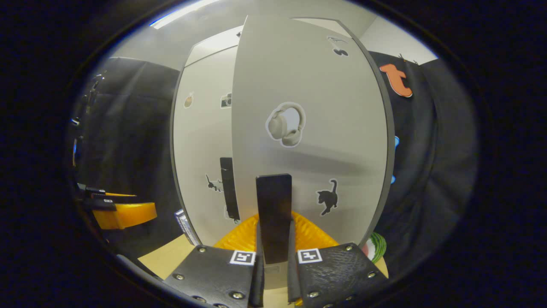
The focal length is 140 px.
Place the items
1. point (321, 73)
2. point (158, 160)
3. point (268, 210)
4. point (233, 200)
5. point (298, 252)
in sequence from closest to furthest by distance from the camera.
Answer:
point (298, 252), point (268, 210), point (321, 73), point (233, 200), point (158, 160)

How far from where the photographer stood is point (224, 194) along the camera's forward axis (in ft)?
0.743

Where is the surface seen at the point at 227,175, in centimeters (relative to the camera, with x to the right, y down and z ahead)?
(-7.9, 3.4, 21.7)

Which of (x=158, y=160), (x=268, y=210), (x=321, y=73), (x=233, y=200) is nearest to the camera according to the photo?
(x=268, y=210)

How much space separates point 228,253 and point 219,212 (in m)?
0.223

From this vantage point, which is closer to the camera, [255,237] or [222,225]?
[255,237]

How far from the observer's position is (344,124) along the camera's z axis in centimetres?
15.1

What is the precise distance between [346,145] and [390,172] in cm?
9.5

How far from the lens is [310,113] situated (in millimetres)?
152

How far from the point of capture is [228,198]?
0.742ft

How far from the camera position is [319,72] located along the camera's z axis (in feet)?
0.471

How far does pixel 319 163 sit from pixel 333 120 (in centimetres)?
6.3

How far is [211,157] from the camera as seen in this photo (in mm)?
241

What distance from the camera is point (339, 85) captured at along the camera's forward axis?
5.68 inches

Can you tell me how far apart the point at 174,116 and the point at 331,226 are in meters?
0.422

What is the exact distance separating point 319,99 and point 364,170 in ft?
0.399

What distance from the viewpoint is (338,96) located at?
0.481 ft

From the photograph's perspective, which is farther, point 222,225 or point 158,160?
point 158,160

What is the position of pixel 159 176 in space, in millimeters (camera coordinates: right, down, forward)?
(-620, 117, 541)

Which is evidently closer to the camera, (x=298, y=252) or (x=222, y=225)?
(x=298, y=252)

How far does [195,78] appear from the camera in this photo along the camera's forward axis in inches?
9.27

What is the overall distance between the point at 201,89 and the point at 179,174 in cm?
23.2

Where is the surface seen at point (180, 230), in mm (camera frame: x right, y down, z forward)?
(-465, 409, 465)
